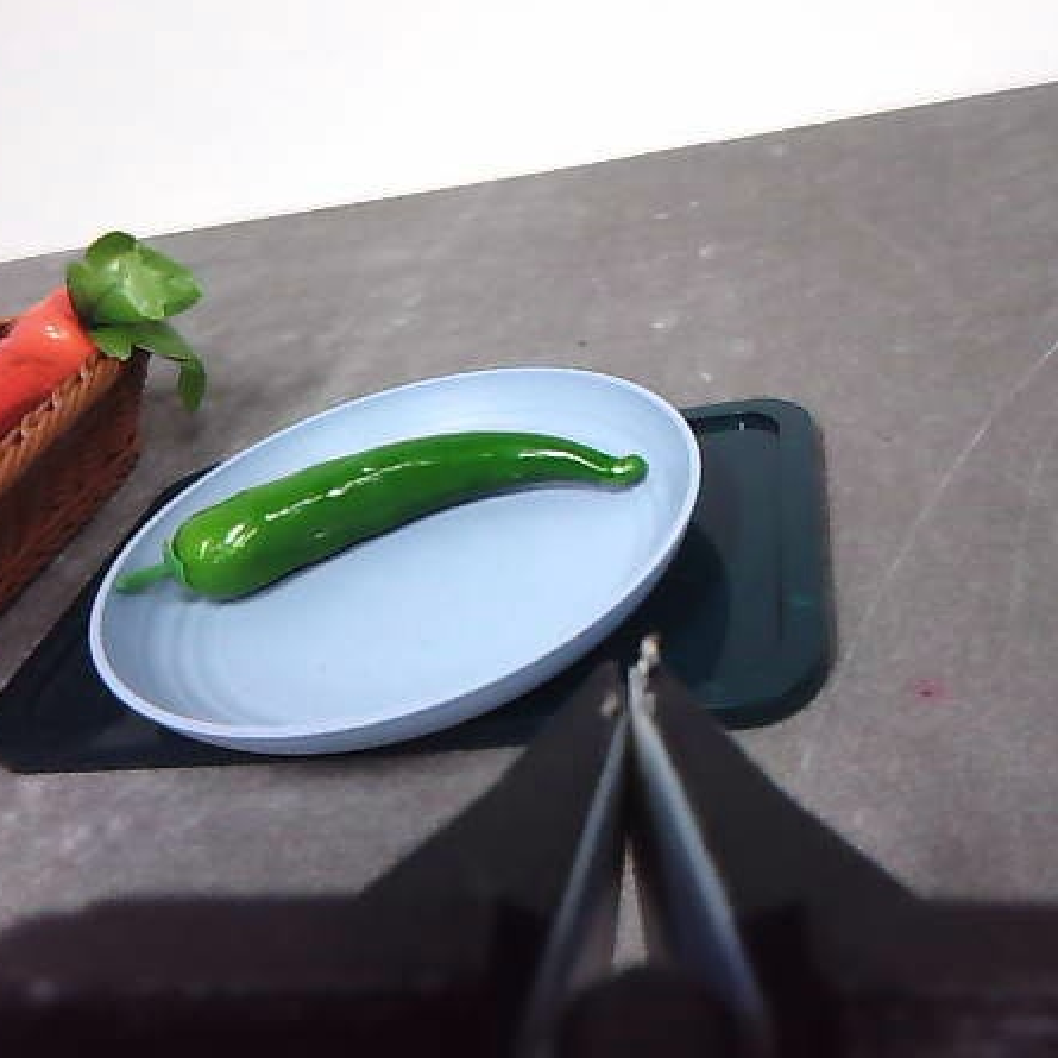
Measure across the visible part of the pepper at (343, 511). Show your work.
Physical size ~ 15.4 cm
Opposite edges: (134, 570), (578, 445)
Apparent size = sqrt((578 - 134)**2 + (570 - 445)**2) = 461 px
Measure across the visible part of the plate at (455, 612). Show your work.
Physical size ~ 18.8 cm
Opposite edges: (109, 685), (694, 440)
Apparent size = sqrt((694 - 109)**2 + (685 - 440)**2) = 634 px
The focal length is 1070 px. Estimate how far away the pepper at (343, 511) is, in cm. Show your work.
Distance = focal length * physical size / apparent size = 1070 * 15.4 / 461 = 35.7 cm
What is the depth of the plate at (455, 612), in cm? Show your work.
Distance = focal length * physical size / apparent size = 1070 * 18.8 / 634 = 31.7 cm
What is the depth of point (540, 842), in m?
0.086
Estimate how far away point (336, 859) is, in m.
0.275
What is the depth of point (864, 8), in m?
0.660
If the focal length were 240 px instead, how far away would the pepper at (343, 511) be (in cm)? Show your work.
Distance = focal length * physical size / apparent size = 240 * 15.4 / 461 = 8.0 cm
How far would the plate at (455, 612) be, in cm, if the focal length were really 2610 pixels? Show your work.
Distance = focal length * physical size / apparent size = 2610 * 18.8 / 634 = 77.4 cm
